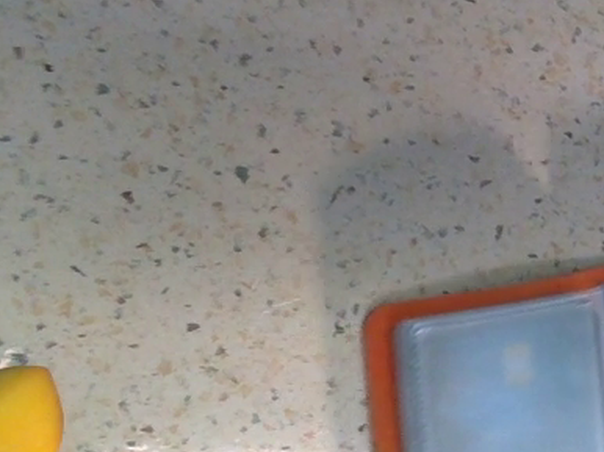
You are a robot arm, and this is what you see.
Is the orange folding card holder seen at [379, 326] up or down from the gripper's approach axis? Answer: down
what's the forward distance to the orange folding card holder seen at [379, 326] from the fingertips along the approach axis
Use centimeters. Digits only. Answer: 6.0
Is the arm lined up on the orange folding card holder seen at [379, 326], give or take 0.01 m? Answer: No.
